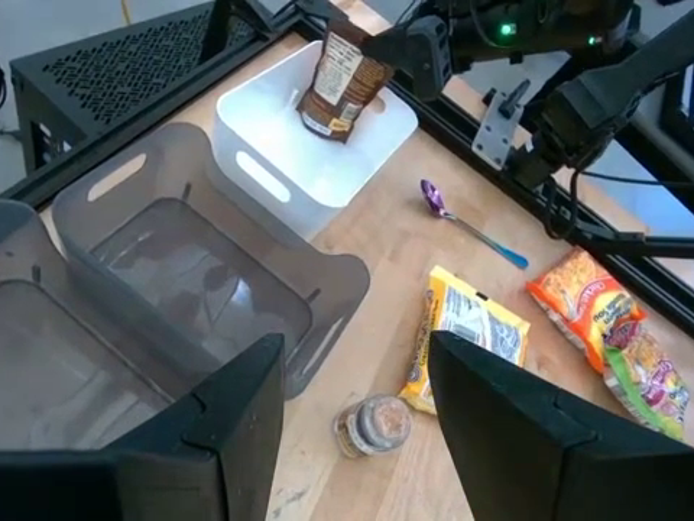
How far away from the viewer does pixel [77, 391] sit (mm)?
298 millimetres
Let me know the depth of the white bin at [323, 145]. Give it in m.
0.526 metres
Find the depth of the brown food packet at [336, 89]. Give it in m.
0.486 metres
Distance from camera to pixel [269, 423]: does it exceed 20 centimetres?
no
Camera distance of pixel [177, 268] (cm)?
37.6 centimetres
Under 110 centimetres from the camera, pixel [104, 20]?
no
